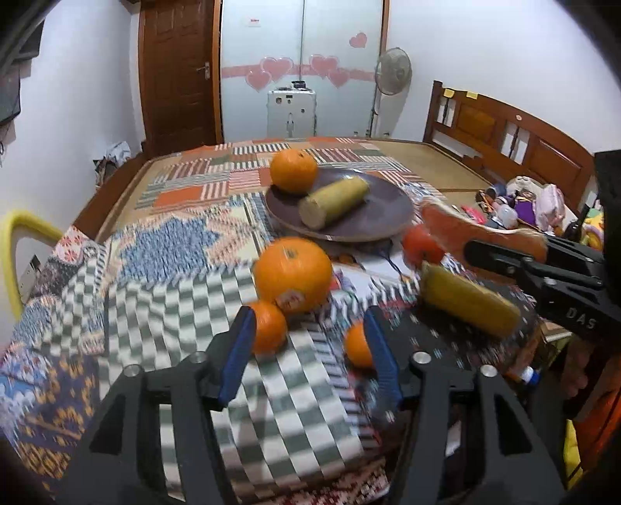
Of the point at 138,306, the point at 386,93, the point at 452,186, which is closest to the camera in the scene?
the point at 138,306

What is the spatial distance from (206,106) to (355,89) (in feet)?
5.09

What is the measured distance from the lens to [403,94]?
5.318 ft

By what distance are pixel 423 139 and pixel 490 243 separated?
6.023 ft

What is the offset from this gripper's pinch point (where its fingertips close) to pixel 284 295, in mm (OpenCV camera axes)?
(-18, -3, 34)

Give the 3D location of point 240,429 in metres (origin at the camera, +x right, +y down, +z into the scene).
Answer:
(-0.044, 0.111, 0.112)

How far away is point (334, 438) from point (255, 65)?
2.23m

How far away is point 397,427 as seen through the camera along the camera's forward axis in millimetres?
118

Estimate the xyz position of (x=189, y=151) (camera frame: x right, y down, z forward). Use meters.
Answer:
(-0.667, -0.539, 1.103)

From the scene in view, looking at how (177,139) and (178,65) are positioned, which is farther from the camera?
(177,139)

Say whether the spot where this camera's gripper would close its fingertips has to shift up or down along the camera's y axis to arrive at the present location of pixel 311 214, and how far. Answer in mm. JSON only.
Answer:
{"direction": "up", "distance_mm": 73}

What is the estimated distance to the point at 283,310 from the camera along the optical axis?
170 mm

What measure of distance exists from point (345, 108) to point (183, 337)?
7.618 ft

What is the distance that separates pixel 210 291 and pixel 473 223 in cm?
22.3

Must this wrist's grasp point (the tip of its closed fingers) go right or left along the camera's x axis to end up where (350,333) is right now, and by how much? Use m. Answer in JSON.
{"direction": "right", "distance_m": 0.027}

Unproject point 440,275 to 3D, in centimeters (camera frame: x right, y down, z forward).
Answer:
(10.8, 2.1, 17.9)

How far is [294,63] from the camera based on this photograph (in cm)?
158.1

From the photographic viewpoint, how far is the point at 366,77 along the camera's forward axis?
1.79 m

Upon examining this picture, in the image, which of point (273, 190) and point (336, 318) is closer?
point (336, 318)

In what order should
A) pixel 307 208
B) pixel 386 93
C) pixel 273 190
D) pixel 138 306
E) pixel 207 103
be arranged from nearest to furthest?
pixel 138 306 < pixel 307 208 < pixel 273 190 < pixel 386 93 < pixel 207 103

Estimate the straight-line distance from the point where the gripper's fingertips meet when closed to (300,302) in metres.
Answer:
0.04

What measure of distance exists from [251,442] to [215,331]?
0.306ft

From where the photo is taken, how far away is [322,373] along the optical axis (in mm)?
151

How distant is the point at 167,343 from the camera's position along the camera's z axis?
147 millimetres

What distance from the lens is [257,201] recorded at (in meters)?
0.34

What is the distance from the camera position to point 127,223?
60.3cm

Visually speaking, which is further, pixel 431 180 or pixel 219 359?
pixel 431 180
